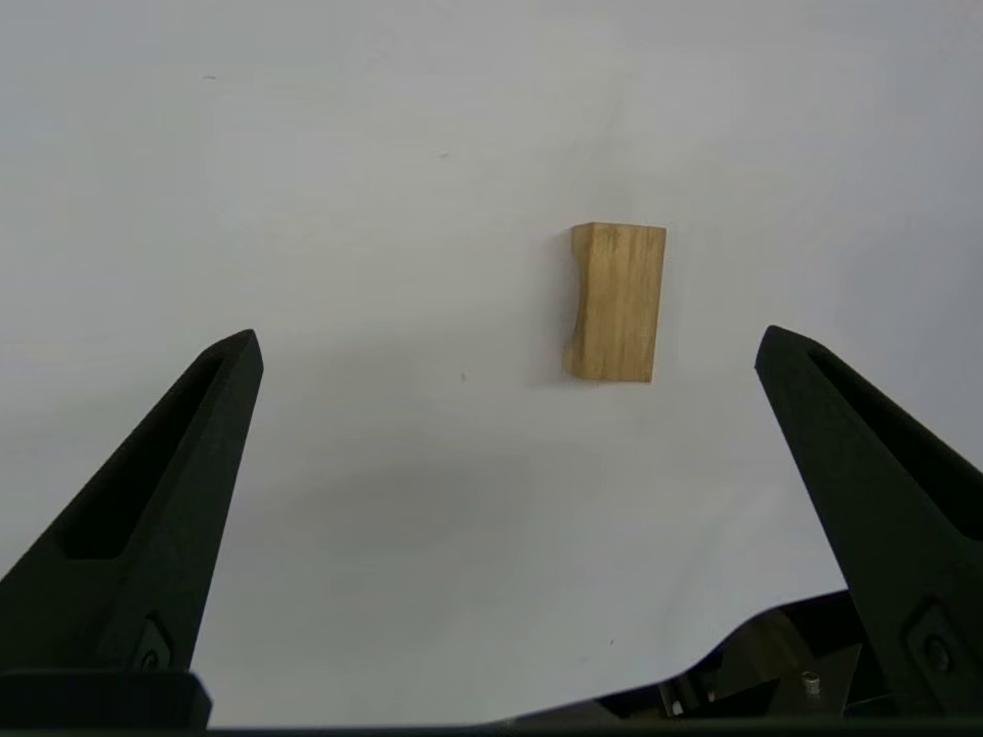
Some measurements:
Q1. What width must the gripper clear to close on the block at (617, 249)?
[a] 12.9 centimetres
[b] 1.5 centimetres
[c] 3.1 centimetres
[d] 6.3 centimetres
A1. [c]

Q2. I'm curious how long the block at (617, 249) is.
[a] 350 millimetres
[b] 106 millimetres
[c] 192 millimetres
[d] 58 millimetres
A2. [d]

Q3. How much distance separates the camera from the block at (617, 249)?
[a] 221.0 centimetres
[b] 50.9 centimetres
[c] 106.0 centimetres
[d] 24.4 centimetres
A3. [d]

